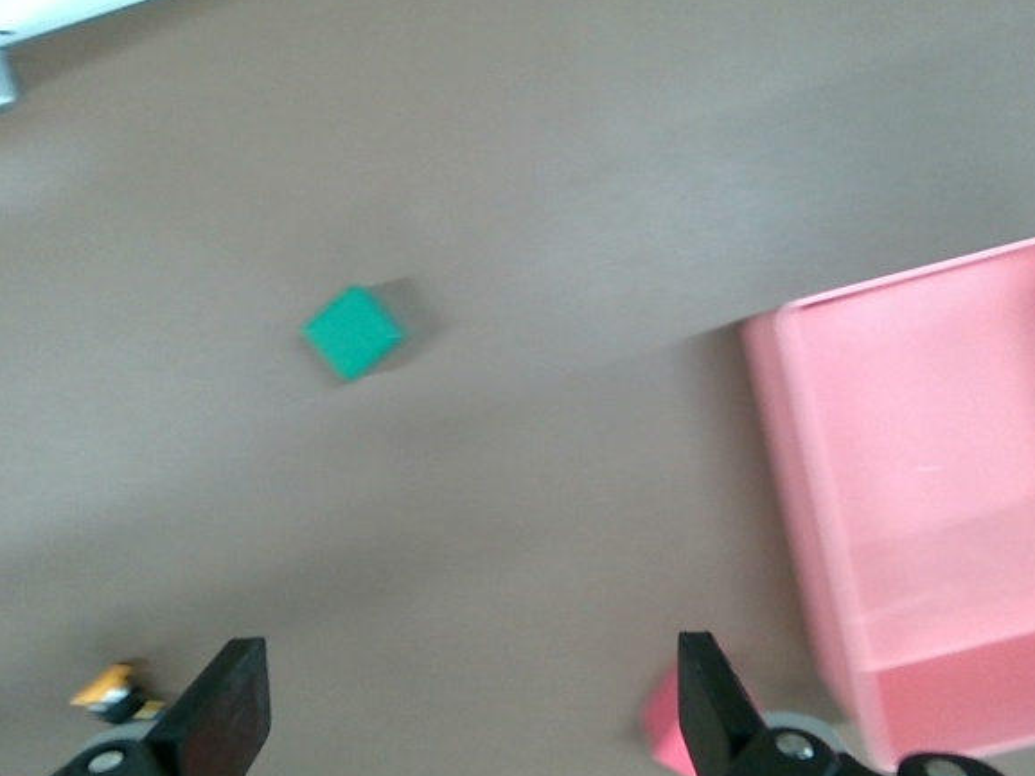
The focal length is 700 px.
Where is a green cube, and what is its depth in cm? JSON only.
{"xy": [354, 333], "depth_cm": 48.0}
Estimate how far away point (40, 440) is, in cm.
53.9
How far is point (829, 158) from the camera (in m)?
0.51
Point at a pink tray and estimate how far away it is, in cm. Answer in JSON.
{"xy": [924, 392], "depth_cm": 52.7}
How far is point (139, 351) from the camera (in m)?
0.53
